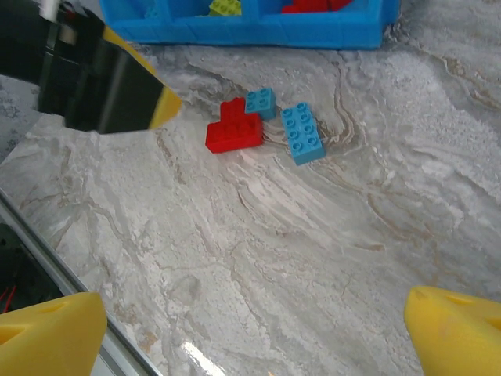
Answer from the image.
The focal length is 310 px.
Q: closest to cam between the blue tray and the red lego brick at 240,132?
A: the red lego brick
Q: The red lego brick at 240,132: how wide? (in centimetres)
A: around 3.6 centimetres
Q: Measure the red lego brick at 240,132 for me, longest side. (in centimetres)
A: around 6.8 centimetres
